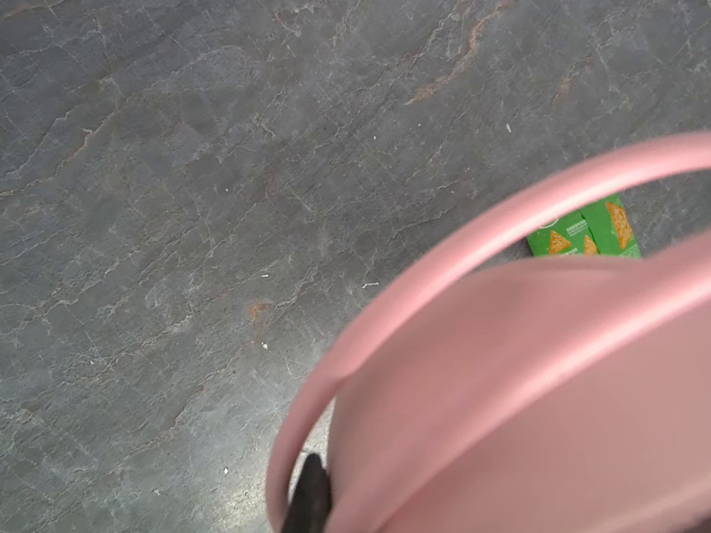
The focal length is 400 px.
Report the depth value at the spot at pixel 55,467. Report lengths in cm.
27.4 centimetres
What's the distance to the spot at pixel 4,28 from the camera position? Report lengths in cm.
26.3 centimetres
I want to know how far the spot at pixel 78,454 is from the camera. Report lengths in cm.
27.9 centimetres
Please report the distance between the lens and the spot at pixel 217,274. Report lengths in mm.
309 millimetres
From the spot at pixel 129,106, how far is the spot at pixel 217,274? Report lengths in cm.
13.8 centimetres
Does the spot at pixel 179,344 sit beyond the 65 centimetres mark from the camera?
No
